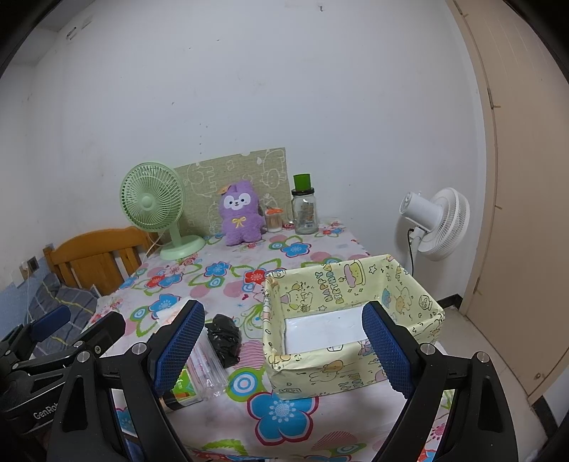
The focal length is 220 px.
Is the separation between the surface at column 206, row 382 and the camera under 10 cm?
no
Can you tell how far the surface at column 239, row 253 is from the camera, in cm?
Maybe 62.8 cm.
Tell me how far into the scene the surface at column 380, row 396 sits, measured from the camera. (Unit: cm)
19.5 cm from the camera.
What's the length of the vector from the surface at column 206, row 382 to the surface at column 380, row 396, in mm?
Best guess: 214 mm.
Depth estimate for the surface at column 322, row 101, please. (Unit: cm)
Somewhere near 65.2 cm.
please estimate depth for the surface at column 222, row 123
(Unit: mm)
About 667 mm from the camera.
